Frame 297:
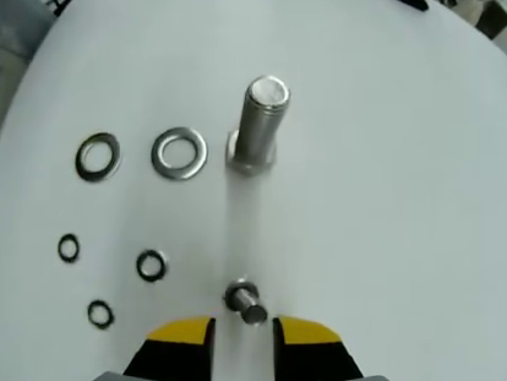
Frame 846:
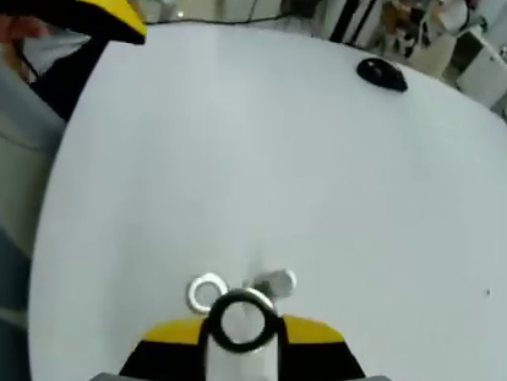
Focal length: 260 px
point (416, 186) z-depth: 297 mm.
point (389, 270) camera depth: 237 mm.
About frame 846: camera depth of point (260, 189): 251 mm.
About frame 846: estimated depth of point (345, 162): 287 mm.
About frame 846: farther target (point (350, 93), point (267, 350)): Point (350, 93).
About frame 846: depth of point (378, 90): 377 mm.
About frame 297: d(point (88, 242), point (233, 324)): 99 mm.
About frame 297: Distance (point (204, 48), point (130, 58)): 61 mm.
